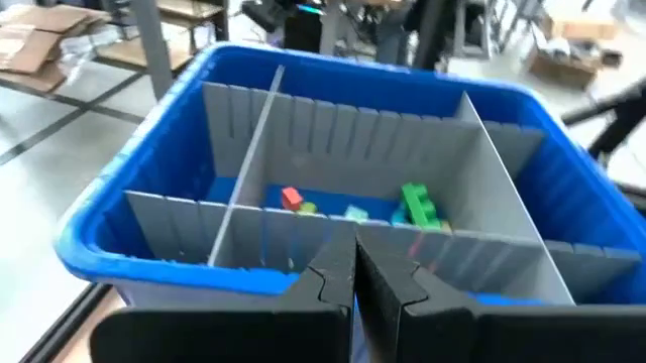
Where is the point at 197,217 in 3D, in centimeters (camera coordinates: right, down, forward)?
(-12.6, 3.2, 32.1)

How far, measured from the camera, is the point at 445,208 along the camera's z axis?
57.0cm

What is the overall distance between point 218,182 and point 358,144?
25.0 centimetres

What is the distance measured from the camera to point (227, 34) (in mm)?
1766

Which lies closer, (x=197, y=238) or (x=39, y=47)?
(x=197, y=238)

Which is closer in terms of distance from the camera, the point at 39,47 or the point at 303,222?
the point at 303,222

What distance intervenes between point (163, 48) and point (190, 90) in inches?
41.56

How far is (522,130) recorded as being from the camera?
48.1cm

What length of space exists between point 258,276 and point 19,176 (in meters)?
1.928

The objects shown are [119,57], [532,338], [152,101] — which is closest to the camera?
[532,338]

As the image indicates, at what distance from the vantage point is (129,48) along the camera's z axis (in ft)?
5.223

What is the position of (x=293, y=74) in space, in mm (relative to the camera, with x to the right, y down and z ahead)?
(-52, -178, 528)

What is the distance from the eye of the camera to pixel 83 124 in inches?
73.48

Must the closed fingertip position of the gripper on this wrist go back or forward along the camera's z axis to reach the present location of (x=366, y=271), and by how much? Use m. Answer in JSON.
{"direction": "back", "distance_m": 0.028}

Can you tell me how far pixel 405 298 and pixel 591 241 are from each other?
448 mm

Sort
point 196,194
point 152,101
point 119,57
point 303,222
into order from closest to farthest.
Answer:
1. point 303,222
2. point 196,194
3. point 119,57
4. point 152,101

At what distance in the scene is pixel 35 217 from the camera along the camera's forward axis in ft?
4.614

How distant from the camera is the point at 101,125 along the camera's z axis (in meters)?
1.878

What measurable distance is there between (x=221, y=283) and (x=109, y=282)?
0.277 ft

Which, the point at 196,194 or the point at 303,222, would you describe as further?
the point at 196,194

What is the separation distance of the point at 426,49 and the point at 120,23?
1.861 metres

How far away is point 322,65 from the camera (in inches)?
20.35

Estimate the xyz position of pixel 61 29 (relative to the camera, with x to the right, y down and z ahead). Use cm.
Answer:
(-129.6, -75.9, 158.6)

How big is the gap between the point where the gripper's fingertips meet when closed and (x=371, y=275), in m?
0.032

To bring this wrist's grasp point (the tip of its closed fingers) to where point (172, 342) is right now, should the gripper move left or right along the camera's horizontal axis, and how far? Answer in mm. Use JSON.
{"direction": "left", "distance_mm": 27}

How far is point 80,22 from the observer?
5.461 feet

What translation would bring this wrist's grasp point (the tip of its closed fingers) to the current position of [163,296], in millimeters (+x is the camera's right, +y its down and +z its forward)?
(-140, 71, 149)
